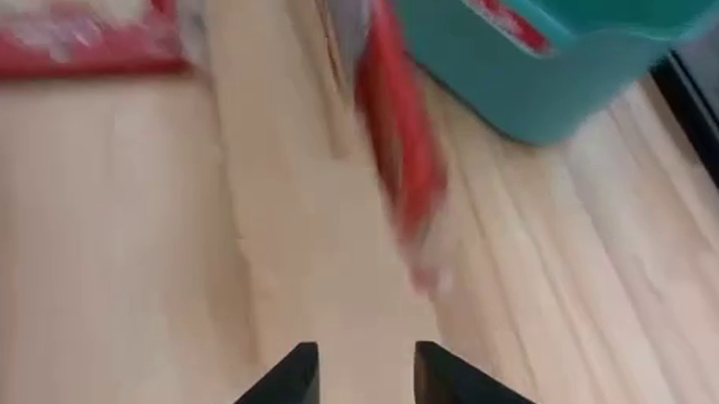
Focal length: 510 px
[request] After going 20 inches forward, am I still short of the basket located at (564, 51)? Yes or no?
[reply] No.
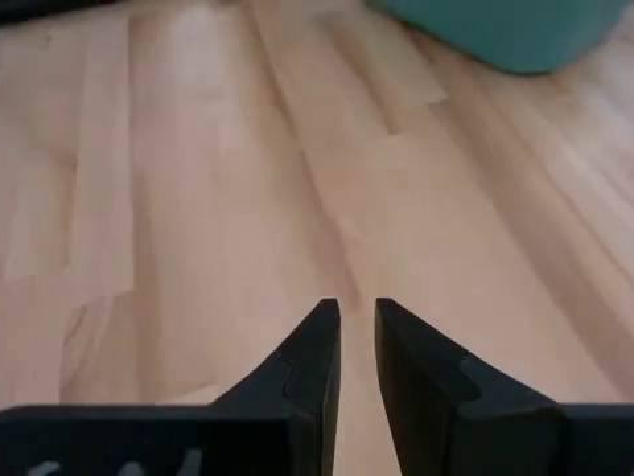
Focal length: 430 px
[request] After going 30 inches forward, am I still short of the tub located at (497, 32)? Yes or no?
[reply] No.
